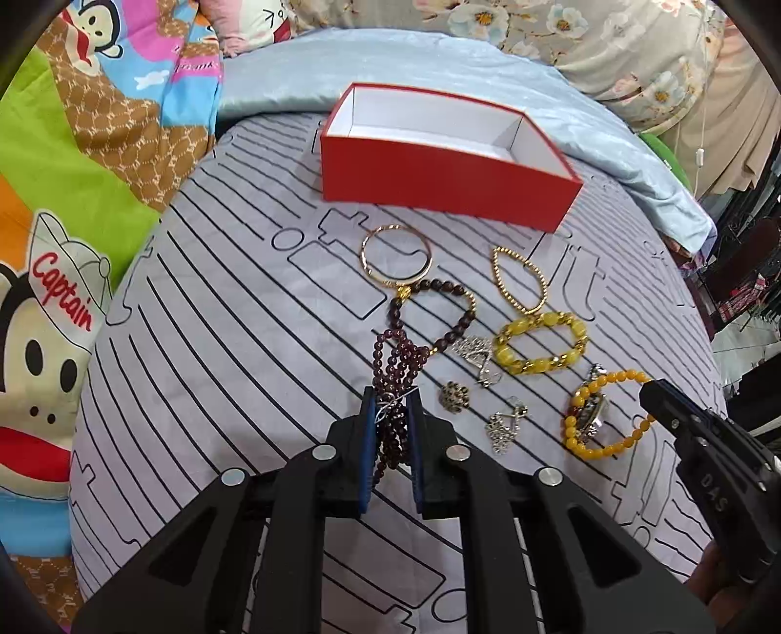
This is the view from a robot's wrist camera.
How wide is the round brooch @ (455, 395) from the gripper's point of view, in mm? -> 18 millimetres.
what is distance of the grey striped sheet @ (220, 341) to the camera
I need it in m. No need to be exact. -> 0.17 metres.
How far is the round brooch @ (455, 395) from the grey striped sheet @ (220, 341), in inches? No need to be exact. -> 6 inches.
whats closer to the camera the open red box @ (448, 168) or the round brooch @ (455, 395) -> The round brooch.
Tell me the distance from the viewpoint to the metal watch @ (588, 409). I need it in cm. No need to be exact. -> 16 centimetres.
